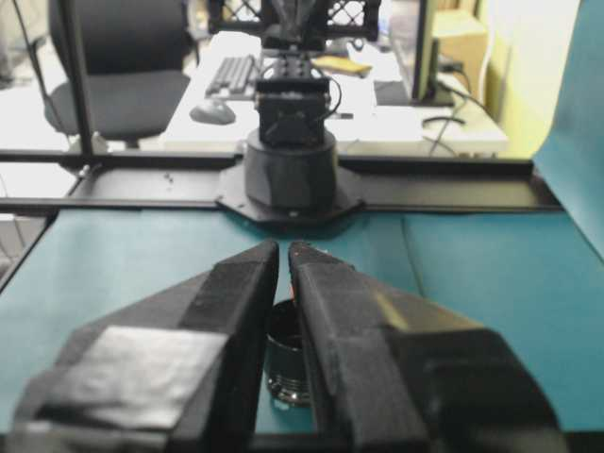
Question: camera to the spot at pixel [190, 48] distance pls
Answer in inches. Number only.
Answer: 87.9

Question: Depth to the spot at pixel [293, 200], please. Answer in inches. Number only.
Answer: 30.8

Question: Find the distance between the spot at pixel [337, 220] and the spot at pixel [293, 200]. Answer in inches. Number only.
Answer: 2.8

